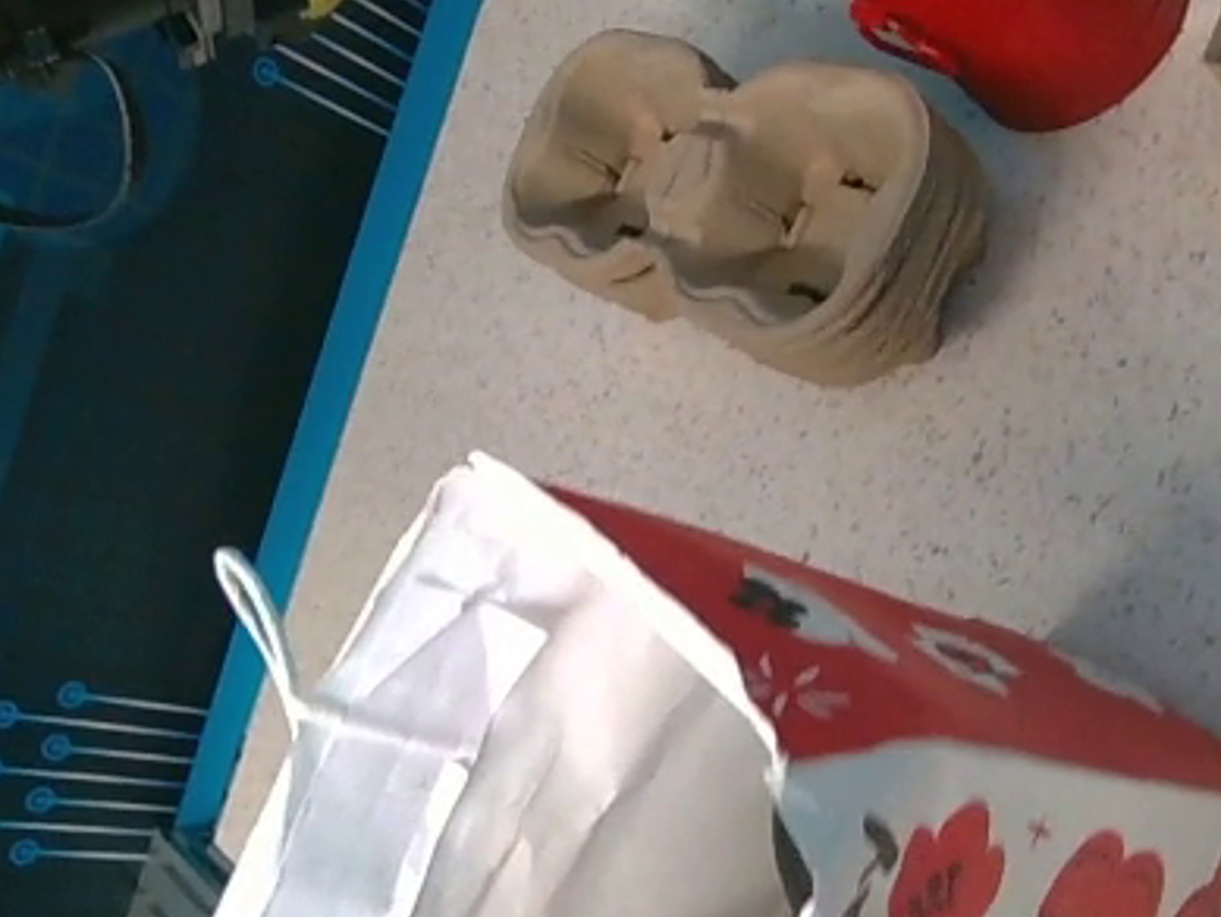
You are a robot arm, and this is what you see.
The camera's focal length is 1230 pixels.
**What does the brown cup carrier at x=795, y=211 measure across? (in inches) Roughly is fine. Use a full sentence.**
The real-world width of the brown cup carrier at x=795, y=211 is close to 4 in.

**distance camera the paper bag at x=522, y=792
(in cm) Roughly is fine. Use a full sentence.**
The paper bag at x=522, y=792 has a depth from the camera of 33 cm.

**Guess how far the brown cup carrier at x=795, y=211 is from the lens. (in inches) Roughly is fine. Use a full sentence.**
The brown cup carrier at x=795, y=211 sits 19 in from the camera.

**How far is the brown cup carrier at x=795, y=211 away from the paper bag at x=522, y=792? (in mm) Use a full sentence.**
The vector from the brown cup carrier at x=795, y=211 to the paper bag at x=522, y=792 has a length of 277 mm.

